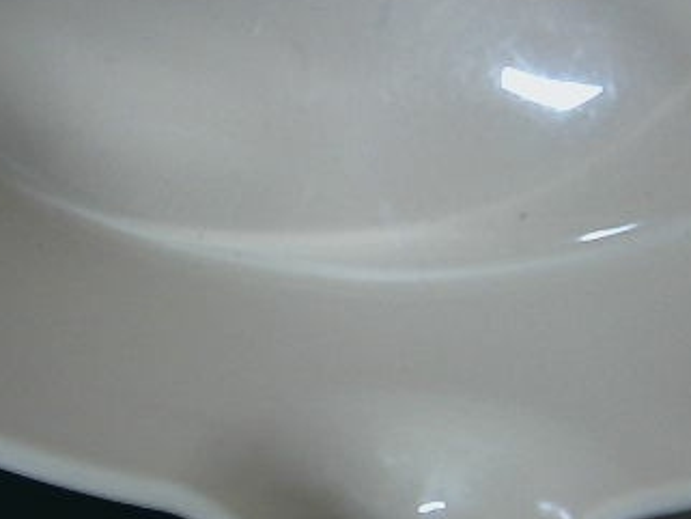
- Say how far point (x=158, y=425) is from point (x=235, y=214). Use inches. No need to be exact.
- ~2in
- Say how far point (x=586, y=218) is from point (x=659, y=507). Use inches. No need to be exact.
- ~2in
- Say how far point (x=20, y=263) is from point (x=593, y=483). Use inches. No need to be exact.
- ~4in
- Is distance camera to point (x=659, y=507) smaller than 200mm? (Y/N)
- Y
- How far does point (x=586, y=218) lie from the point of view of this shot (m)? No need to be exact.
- ~0.17m
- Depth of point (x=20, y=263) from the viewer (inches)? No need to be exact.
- ~6in
